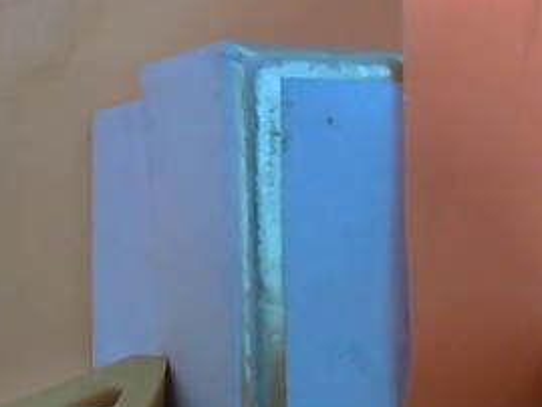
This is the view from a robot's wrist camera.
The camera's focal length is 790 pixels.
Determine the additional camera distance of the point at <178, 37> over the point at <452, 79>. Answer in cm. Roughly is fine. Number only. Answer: 6
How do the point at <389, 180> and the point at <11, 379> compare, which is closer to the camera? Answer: point at <389, 180>
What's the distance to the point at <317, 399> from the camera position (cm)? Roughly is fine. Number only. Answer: 7
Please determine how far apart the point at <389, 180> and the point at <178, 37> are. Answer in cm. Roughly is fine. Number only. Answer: 7
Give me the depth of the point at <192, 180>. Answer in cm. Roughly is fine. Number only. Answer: 8
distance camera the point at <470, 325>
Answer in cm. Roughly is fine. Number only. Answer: 8
